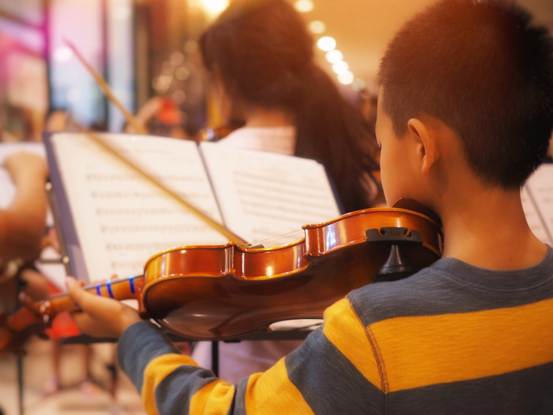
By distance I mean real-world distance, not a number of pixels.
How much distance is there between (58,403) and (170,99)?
7.68 ft

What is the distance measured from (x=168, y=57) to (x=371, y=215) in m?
4.24

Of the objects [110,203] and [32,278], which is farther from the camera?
[32,278]

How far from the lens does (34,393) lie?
93.4 inches

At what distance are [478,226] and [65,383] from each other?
2521 mm

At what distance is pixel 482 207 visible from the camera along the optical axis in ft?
1.67

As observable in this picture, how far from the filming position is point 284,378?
0.48 m

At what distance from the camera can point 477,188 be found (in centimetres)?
51

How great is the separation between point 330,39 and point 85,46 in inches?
146

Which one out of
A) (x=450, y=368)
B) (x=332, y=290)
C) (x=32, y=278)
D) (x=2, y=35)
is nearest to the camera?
(x=450, y=368)

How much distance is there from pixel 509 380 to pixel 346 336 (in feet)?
0.53

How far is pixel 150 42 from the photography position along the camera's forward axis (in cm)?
445

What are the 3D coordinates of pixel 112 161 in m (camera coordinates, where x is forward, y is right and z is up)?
(0.86, -0.28, 0.08)

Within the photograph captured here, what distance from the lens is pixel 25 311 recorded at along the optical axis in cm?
78

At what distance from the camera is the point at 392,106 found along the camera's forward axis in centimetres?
53

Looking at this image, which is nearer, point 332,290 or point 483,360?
point 483,360

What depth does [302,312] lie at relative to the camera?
686 millimetres

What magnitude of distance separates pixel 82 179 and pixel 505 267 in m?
0.64

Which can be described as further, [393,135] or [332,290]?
[332,290]

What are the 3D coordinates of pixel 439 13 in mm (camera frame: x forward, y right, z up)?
(506, 159, 190)

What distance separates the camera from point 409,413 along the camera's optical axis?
0.44m

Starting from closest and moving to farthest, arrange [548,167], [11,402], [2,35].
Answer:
[548,167], [11,402], [2,35]

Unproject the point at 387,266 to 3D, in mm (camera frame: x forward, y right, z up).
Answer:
(537, 115, -62)
